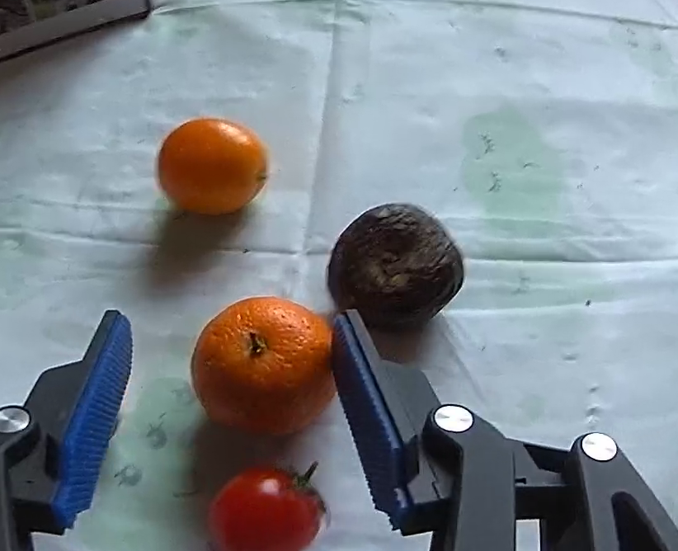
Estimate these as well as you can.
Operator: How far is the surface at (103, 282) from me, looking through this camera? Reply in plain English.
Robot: From the viewpoint of this photo, the surface at (103, 282) is 172 millimetres away.
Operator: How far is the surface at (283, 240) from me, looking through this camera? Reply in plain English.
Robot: From the viewpoint of this photo, the surface at (283, 240) is 182 millimetres away.
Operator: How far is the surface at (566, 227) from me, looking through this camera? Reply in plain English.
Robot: From the viewpoint of this photo, the surface at (566, 227) is 180 millimetres away.
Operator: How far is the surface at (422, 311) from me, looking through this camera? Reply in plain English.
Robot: From the viewpoint of this photo, the surface at (422, 311) is 150 millimetres away.
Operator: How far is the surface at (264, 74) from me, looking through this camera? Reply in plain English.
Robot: From the viewpoint of this photo, the surface at (264, 74) is 239 millimetres away.
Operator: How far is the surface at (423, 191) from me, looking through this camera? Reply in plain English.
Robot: From the viewpoint of this photo, the surface at (423, 191) is 193 millimetres away.
